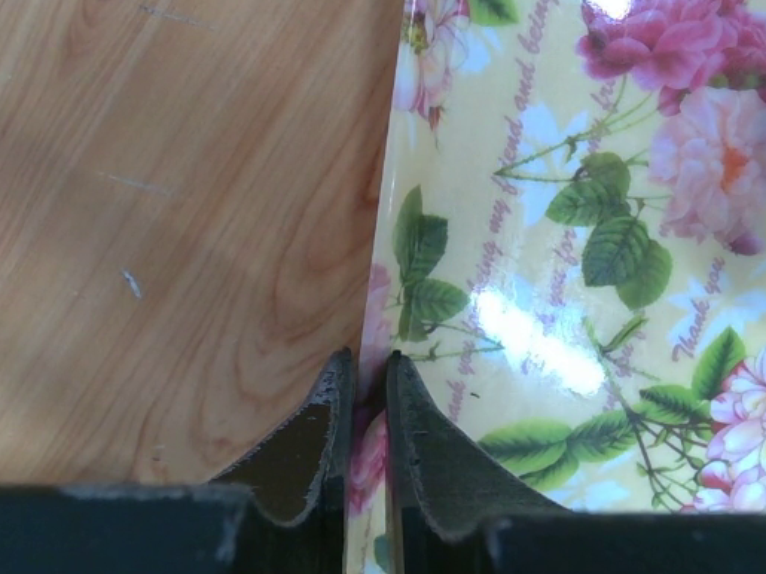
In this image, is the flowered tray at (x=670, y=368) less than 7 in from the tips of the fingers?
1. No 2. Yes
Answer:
2.
